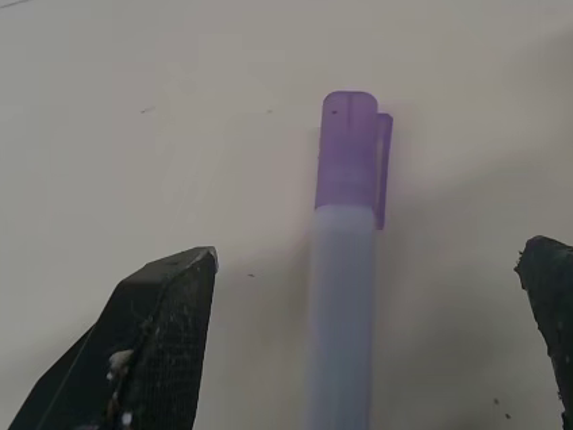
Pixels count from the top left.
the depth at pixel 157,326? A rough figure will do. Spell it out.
Seven centimetres.
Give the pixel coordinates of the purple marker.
347,281
